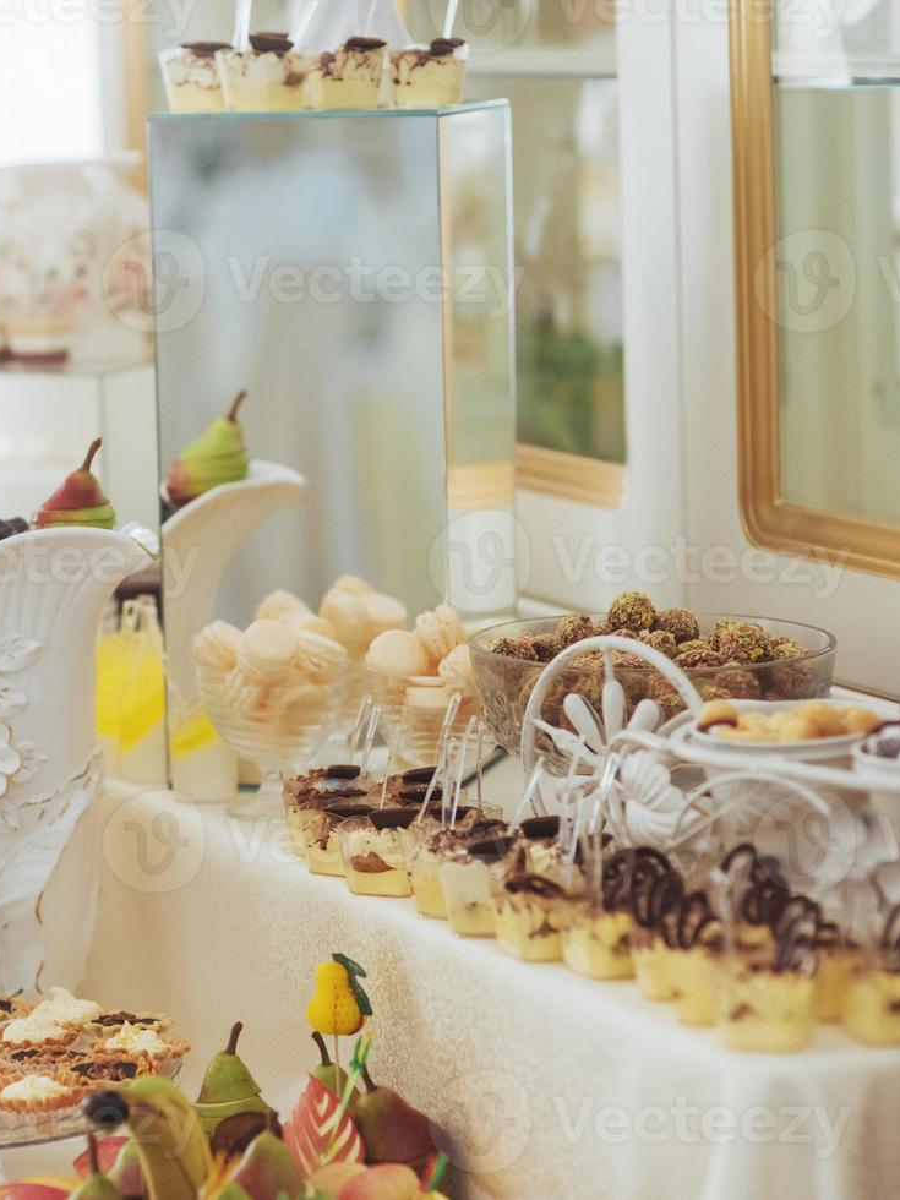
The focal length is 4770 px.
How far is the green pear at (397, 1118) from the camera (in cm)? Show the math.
Edge pixels: (352, 1095), (433, 1158)
True size ≈ 6.7 cm
Size in pixels = √((433 − 352)² + (1158 − 1095)²) = 103 px
Distance from the camera = focal length × true size / size in pixels = 4770 × 6.7 / 103 = 310.3 cm
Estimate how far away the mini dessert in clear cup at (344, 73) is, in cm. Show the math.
Edge pixels: (309, 72), (385, 72)
True size ≈ 5.5 cm
Size in pixels = 385 − 309 = 76 px
Distance from the camera = focal length × true size / size in pixels = 4770 × 5.5 / 76 = 345.2 cm
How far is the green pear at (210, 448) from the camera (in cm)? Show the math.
Edge pixels: (247, 396), (164, 484)
True size ≈ 8.9 cm
Size in pixels = √((247 − 164)² + (484 − 396)²) = 121 px
Distance from the camera = focal length × true size / size in pixels = 4770 × 8.9 / 121 = 350.9 cm
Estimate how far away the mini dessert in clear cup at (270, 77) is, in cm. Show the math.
Edge pixels: (217, 66), (312, 66)
True size ≈ 6.9 cm
Size in pixels = 312 − 217 = 95 px
Distance from the camera = focal length × true size / size in pixels = 4770 × 6.9 / 95 = 346.5 cm
